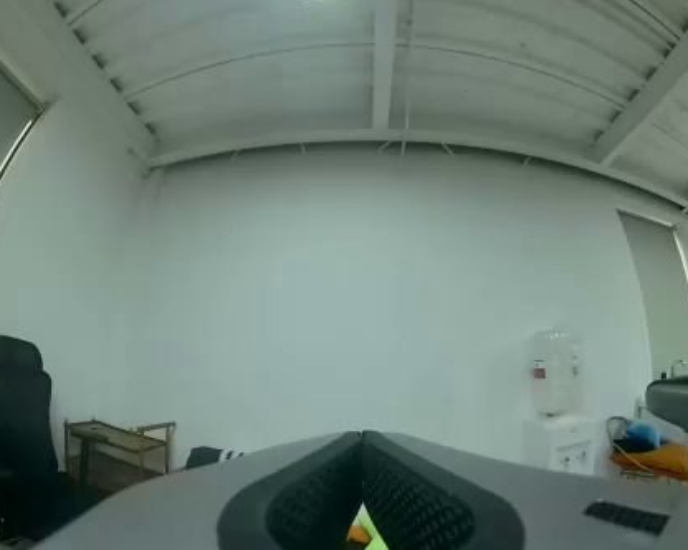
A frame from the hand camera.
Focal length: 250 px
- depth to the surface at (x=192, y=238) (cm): 165.0
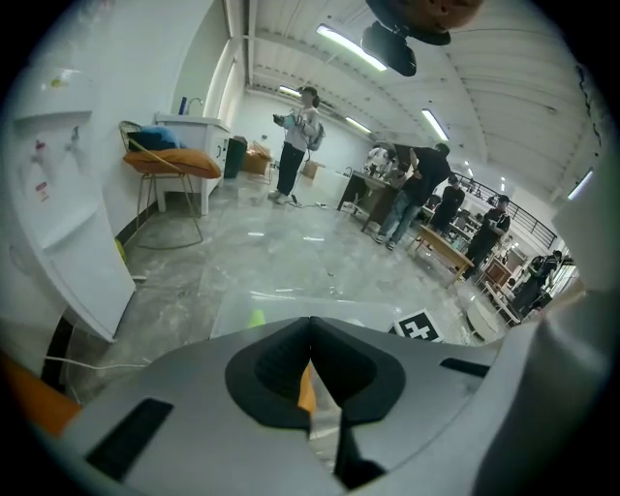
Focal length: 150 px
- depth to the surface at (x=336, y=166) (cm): 572.8
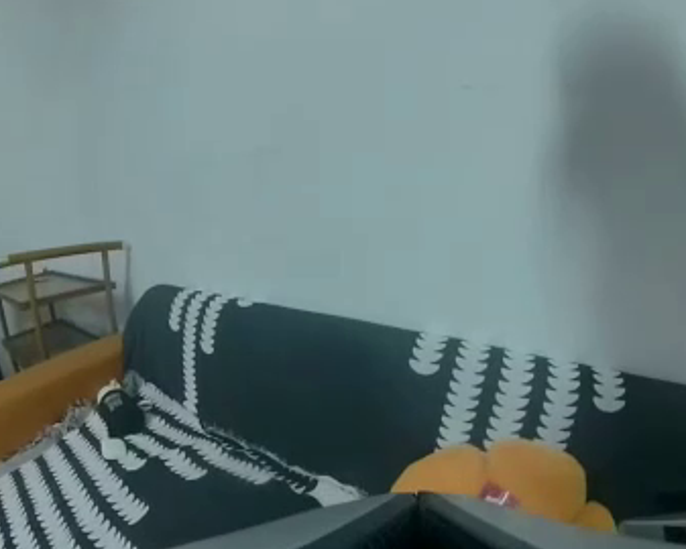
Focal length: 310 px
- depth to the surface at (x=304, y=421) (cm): 50.3
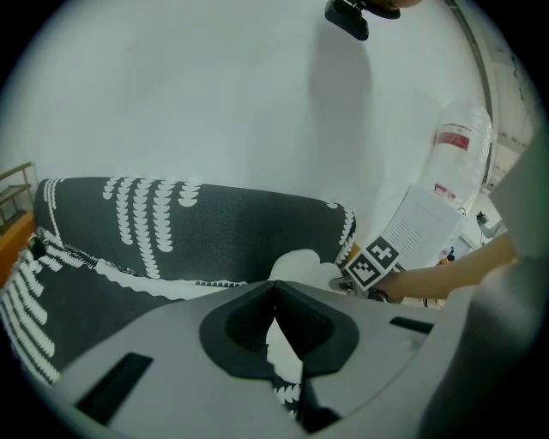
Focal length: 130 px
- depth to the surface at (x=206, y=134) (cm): 25.4
